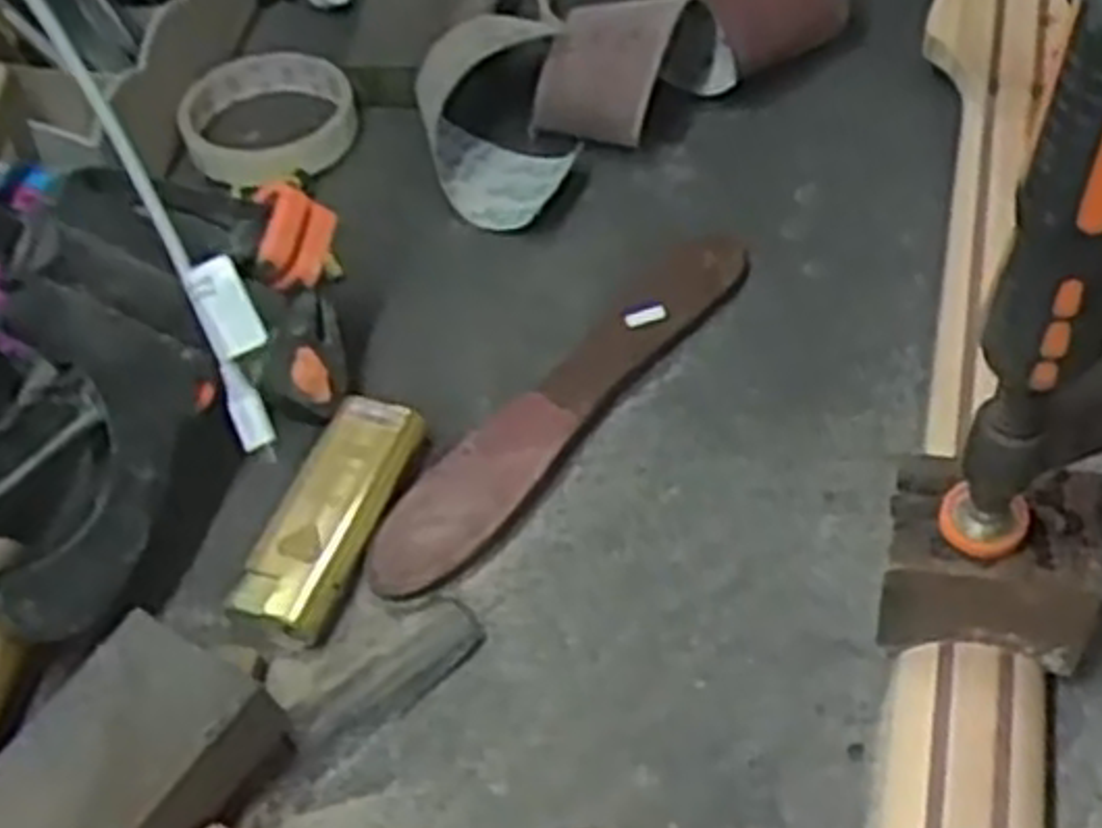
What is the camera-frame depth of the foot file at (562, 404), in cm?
57.7
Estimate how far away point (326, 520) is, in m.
0.529
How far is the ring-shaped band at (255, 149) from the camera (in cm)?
67.6
